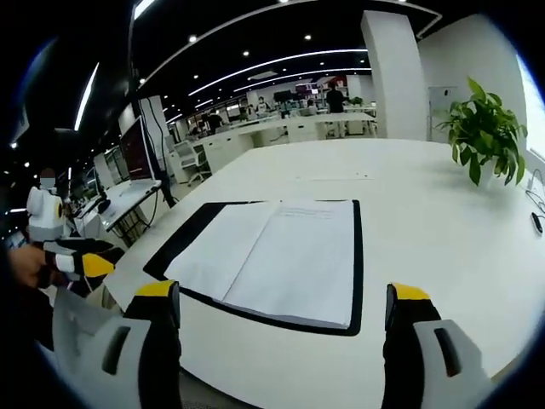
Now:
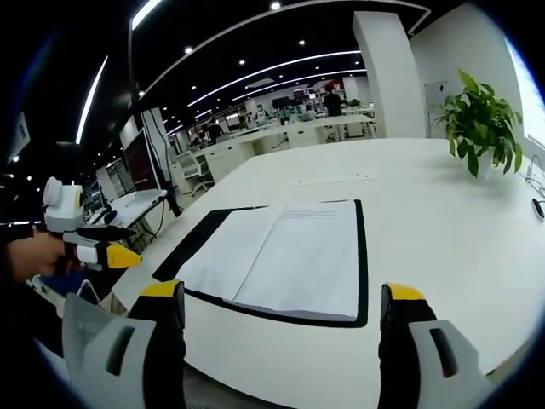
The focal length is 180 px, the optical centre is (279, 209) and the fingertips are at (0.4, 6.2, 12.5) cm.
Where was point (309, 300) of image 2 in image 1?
[302, 303]
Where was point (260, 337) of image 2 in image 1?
[250, 341]
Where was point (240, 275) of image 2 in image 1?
[231, 274]
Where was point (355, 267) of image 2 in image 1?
[350, 271]
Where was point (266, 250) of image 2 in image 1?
[258, 249]
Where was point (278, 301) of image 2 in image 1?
[269, 303]
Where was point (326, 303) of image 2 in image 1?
[320, 307]
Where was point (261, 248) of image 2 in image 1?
[254, 246]
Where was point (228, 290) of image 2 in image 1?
[218, 289]
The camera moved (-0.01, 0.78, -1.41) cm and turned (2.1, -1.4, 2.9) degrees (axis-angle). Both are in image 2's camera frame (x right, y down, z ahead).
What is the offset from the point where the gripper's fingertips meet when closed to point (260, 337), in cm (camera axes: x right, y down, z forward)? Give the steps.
Same point in image 1: (250, 341)
Lens distortion: too large to triangulate
Depth by eye ≈ 20.1 cm
Right of the camera ≈ -2.7 cm
Down from the camera ≈ 17.7 cm
From the fingertips = (right, down, depth) − fingertips = (-2.7, 17.7, 20.1) − (0.4, 6.2, 12.5) = (-3.1, 11.5, 7.6) cm
Between the fingers? no
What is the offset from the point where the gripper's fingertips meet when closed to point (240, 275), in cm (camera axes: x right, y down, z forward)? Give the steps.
Same point in image 1: (231, 274)
Lens distortion: small
Without the rotation = (231, 274) rotated by (-2.1, 1.4, -2.9) degrees = (239, 283)
Parallax in y = 283 − 275 = 8 px, too small to triangulate
Depth by eye ≈ 30.4 cm
Right of the camera ≈ -7.0 cm
Down from the camera ≈ 11.9 cm
From the fingertips = (right, down, depth) − fingertips = (-7.0, 11.9, 30.4) − (0.4, 6.2, 12.5) = (-7.4, 5.7, 17.9) cm
Between the fingers? no
